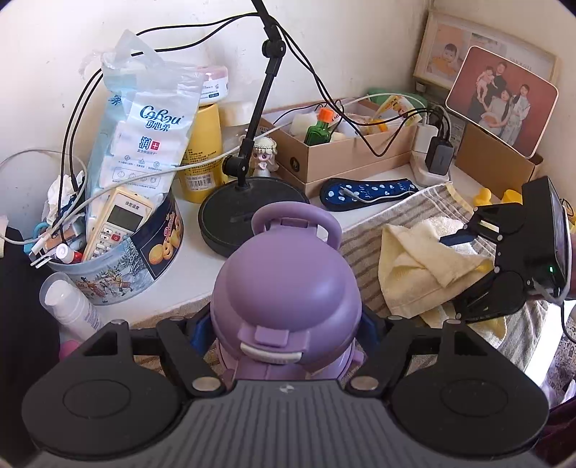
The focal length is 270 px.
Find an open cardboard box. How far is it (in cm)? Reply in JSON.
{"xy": [345, 151], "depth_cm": 39.9}
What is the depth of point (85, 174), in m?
0.283
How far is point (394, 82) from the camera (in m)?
0.588
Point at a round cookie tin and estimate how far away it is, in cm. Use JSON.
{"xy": [143, 248], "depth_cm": 28.3}
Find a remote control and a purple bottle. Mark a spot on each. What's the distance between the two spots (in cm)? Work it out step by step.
Remote control: at (117, 223), depth: about 25.3 cm
Purple bottle: at (284, 288), depth: about 9.1 cm
Gap across the image: about 18.9 cm
Depth gap = 25.3 - 9.1 = 16.2 cm
Straight-line distance = sqrt(gap across the image^2 + depth gap^2) = sqrt(18.9^2 + 16.2^2) = 24.9 cm
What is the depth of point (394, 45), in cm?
50.2
